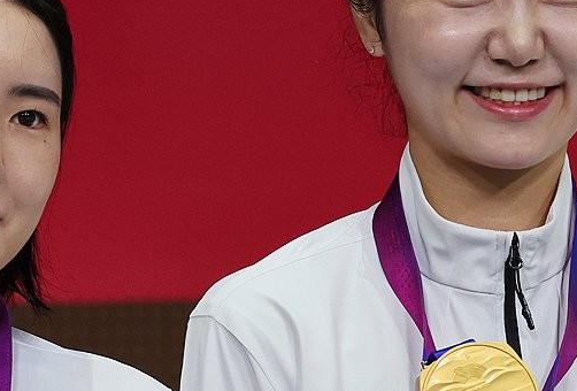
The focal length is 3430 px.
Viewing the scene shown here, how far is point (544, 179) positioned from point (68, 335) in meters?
2.90

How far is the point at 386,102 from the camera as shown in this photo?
5002 mm

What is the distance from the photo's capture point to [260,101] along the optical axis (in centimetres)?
738

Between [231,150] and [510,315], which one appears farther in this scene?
[231,150]

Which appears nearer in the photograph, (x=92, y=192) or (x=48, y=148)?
(x=48, y=148)

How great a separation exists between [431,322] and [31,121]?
0.58 metres

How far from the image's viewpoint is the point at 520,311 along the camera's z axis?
14.4 ft

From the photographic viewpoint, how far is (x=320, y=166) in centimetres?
742

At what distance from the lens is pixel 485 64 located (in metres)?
4.32

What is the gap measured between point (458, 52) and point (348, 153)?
3.14 meters

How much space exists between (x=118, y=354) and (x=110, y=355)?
3 centimetres

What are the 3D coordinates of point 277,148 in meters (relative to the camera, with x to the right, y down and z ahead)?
(-0.02, -0.10, 7.39)

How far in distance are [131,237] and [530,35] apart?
3.16 m

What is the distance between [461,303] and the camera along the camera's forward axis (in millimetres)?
4432

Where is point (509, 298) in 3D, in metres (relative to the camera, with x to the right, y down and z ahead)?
(0.28, 0.13, 4.40)

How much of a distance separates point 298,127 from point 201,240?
322 mm

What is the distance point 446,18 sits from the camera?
4332 mm

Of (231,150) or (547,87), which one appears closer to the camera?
(547,87)

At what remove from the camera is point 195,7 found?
7.34 meters

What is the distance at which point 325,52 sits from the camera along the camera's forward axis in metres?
7.40

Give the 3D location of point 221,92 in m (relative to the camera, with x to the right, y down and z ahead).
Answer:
(-0.14, -0.22, 7.36)
